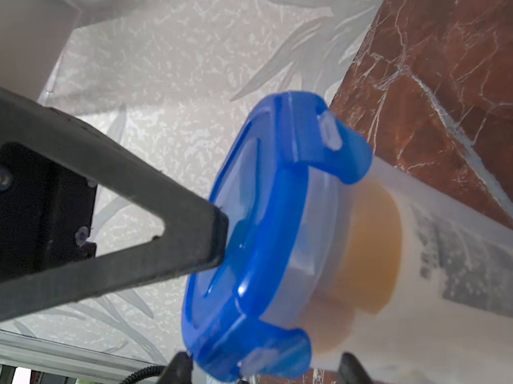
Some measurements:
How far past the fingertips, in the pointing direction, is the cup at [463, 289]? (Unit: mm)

17 millimeters

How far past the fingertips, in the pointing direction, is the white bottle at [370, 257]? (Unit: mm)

11 millimeters

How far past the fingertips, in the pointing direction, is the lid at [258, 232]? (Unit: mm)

9 millimeters

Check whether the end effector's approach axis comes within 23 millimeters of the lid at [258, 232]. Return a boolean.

False

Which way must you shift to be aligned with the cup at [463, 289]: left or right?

Right

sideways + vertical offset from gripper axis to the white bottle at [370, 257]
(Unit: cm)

Right 3.0 centimeters, up 2.8 centimeters

